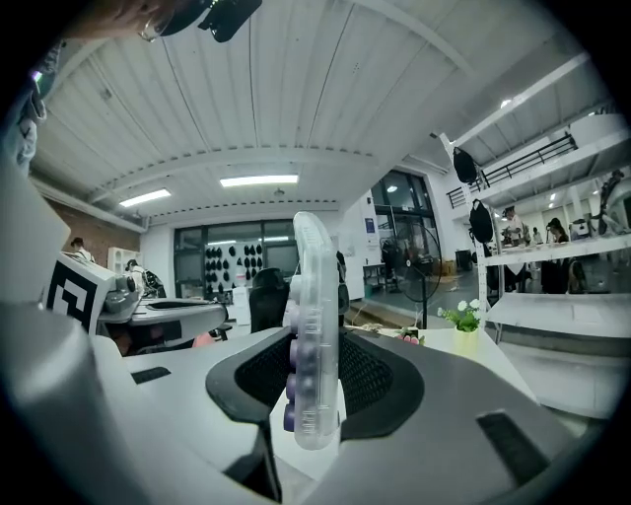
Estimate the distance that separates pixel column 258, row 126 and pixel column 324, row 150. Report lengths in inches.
40 in.
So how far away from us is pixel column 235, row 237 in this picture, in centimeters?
368 cm.
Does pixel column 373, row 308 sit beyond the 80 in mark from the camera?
Yes.
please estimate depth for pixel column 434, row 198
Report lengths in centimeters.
519 cm.
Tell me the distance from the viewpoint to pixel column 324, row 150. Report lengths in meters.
2.00 m.
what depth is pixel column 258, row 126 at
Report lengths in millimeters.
1429 mm.
